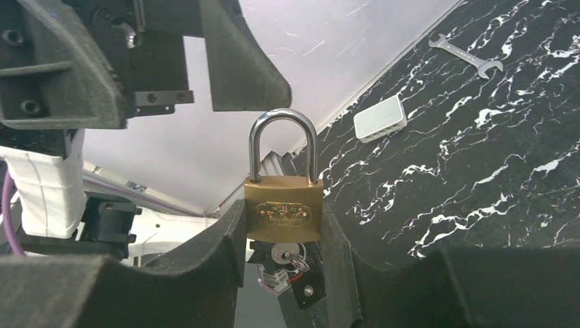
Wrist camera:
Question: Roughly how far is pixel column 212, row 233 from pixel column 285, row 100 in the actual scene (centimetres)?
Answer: 8.8

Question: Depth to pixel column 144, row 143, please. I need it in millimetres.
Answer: 698

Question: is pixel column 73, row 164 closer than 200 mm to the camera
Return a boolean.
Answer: False

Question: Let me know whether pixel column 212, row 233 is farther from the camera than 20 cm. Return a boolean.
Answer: False

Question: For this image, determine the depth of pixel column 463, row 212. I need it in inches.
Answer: 17.9

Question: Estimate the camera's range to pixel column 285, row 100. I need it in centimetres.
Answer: 15.9

